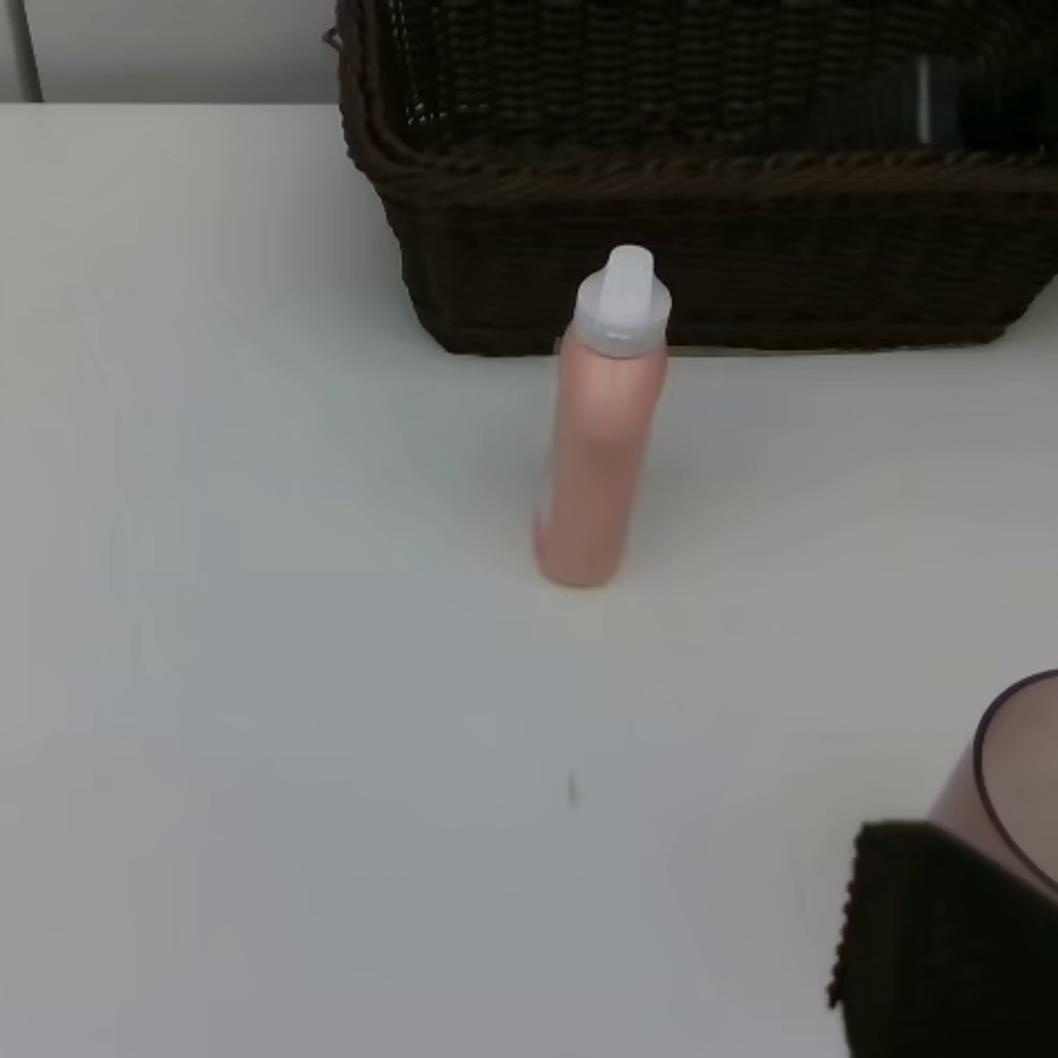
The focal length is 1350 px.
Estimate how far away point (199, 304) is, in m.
0.565
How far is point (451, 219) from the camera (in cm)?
47.4
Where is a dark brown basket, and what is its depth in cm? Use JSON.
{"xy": [527, 135], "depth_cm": 62.3}
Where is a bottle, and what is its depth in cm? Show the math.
Pixel: (612, 362)
Endpoints: (556, 405), (647, 427)
Apparent size = √((647 - 556)² + (427 - 405)²) = 94 px
True size ≈ 2.8 cm
Distance = focal length · true size / apparent size = 1350 · 2.8 / 94 = 40.2 cm
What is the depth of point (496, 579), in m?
0.470
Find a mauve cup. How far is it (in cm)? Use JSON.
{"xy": [1001, 764], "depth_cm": 32.0}
